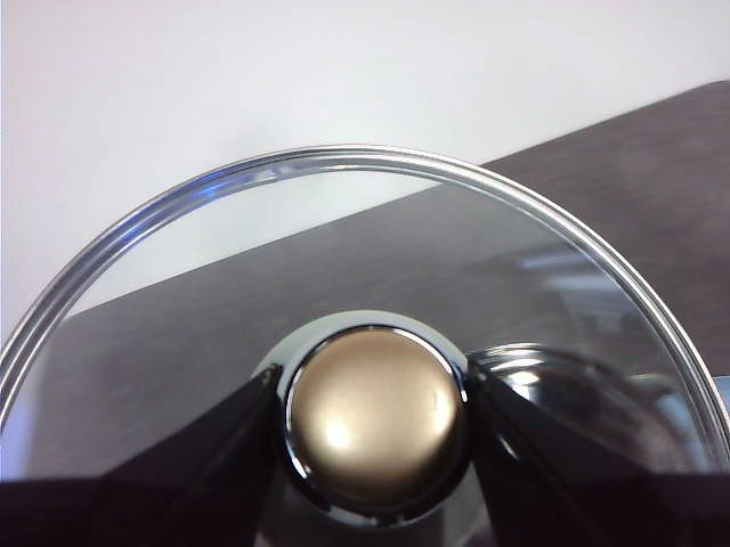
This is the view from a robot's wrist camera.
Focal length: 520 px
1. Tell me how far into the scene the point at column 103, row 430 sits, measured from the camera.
26.7 in
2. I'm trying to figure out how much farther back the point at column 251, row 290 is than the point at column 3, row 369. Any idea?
27.1 in
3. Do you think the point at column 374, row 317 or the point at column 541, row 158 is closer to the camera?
the point at column 374, row 317
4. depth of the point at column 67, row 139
27.8 in
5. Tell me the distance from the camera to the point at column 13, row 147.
27.3 in
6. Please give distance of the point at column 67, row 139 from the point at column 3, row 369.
26.4 in
